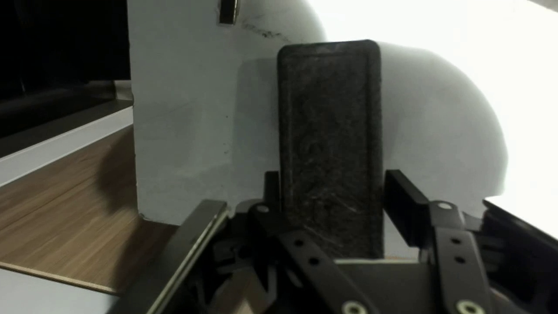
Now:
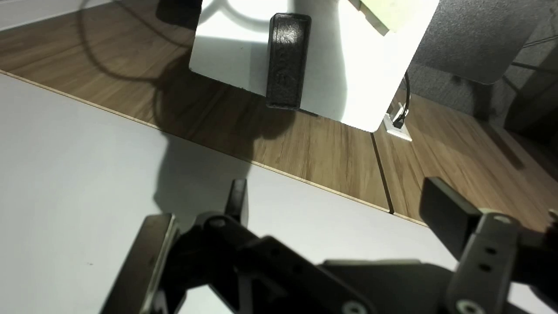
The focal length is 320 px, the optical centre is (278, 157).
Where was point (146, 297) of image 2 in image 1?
on the gripper
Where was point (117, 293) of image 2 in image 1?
on the gripper
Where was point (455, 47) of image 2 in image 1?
out of view
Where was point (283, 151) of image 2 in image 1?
hidden
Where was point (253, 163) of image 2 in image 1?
out of view
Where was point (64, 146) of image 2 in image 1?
out of view
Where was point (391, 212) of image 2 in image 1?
out of view
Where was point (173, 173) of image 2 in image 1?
out of view
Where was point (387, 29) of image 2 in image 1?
out of view
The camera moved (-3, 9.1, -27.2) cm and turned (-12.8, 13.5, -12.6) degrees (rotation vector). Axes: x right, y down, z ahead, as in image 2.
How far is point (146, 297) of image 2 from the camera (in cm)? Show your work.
In image 1: it moves with the camera, so can't triangulate
Depth ≈ 7.9 cm
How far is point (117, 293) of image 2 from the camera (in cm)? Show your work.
In image 1: it moves with the camera, so can't triangulate
Depth ≈ 8.1 cm
